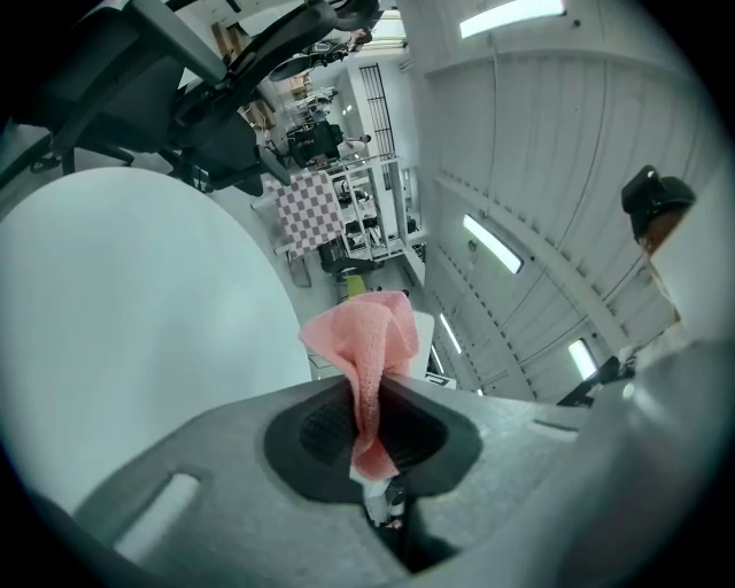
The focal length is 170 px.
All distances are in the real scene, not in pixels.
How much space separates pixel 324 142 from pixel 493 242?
291.6 centimetres

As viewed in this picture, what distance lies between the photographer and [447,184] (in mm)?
2821

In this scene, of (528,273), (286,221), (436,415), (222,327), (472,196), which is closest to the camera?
(436,415)

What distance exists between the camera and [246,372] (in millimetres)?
205

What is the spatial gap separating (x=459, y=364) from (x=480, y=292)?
8.142 feet

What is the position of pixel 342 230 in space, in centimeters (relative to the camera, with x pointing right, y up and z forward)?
(-23.5, 59.5, 162.5)

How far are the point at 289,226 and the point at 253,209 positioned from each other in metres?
0.408

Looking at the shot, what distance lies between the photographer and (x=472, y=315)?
3667 mm

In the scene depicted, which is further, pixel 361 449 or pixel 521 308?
pixel 521 308

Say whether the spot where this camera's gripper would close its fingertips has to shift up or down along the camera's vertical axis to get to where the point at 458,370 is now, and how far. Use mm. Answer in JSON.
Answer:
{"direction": "down", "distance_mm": 2245}

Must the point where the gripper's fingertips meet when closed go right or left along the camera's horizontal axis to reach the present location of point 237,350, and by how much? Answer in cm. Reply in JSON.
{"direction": "left", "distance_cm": 19.0}

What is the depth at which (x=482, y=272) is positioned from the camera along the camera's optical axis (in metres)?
2.957

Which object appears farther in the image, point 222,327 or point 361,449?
point 222,327

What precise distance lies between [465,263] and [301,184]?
11.242 ft

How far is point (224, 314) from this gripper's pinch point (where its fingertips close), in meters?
0.225

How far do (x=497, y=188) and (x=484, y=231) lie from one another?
712 millimetres

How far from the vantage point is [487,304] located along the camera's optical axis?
3092 mm

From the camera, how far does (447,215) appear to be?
3414 mm

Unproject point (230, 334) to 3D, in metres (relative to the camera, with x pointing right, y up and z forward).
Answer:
(-0.189, -0.060, 0.200)

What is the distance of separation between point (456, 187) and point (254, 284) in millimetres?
3496

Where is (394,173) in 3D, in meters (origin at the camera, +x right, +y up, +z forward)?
(0.492, 2.114, 2.757)

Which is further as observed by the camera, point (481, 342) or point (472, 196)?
point (481, 342)

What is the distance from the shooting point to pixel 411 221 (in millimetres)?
3572

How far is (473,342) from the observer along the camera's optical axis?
3.926 m

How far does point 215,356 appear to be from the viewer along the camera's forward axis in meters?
0.165

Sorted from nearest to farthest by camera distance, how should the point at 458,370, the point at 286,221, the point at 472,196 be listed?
the point at 286,221 < the point at 472,196 < the point at 458,370

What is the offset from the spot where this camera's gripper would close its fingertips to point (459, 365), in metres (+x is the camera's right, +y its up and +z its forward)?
(2.686, -2.110, 4.362)
